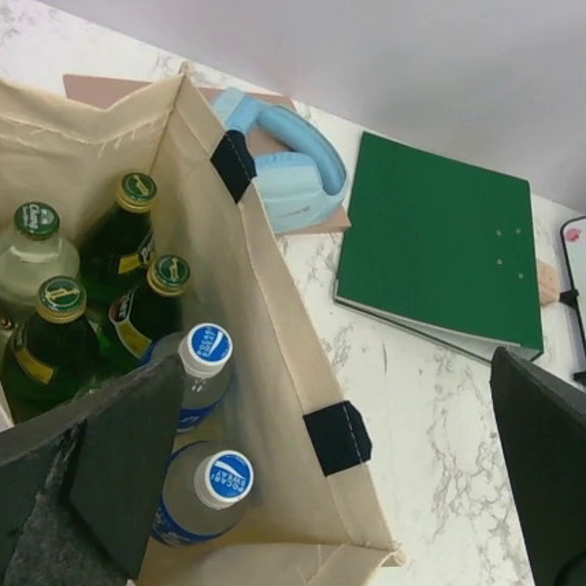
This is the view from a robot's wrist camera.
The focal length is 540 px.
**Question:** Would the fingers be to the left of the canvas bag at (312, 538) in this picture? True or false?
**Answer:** False

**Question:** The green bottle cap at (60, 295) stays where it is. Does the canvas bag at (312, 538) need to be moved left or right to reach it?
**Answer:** left

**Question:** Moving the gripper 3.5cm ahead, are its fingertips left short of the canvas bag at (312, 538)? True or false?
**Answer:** False

